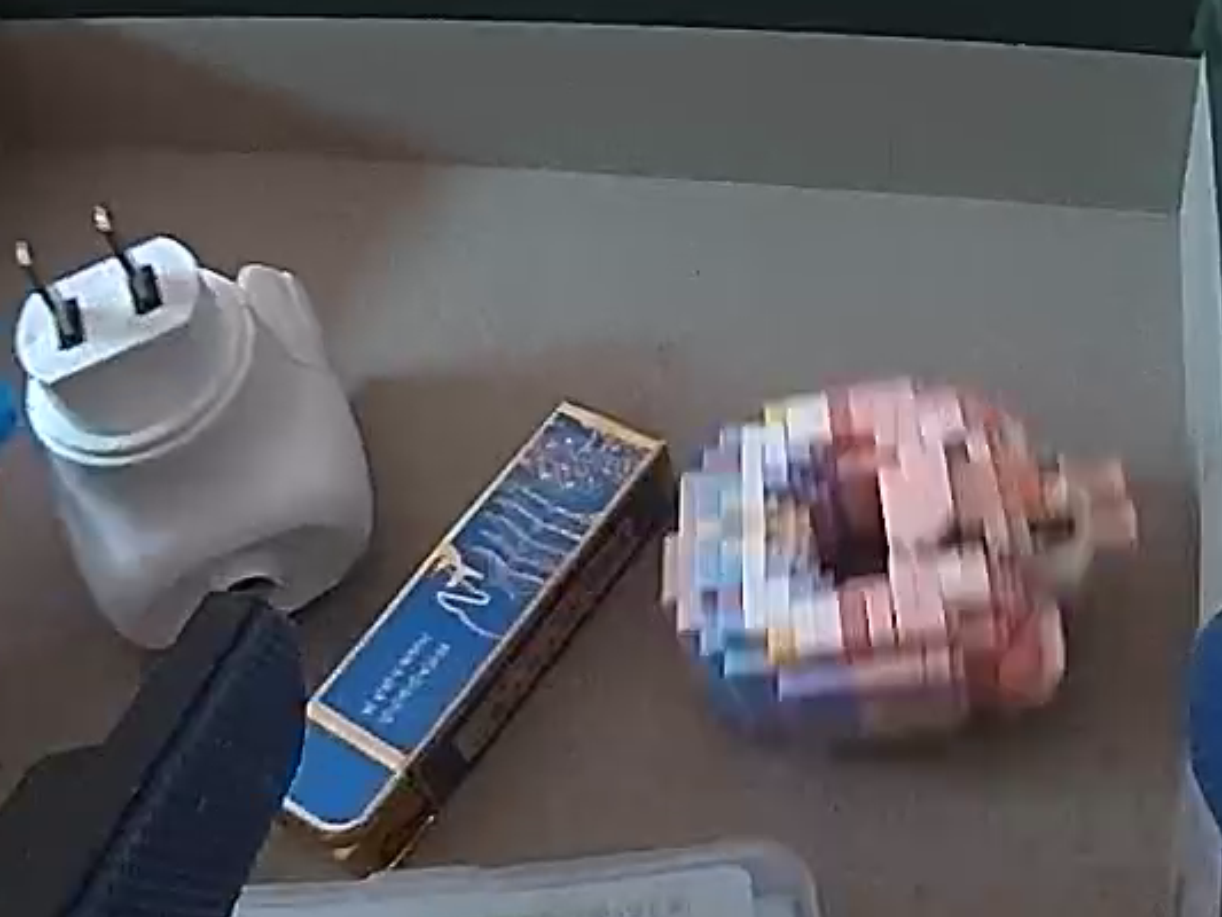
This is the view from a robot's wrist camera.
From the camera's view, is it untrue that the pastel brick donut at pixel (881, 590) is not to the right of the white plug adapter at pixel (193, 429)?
yes

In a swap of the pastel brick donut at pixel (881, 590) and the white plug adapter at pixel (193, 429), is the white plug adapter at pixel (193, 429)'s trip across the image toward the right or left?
right

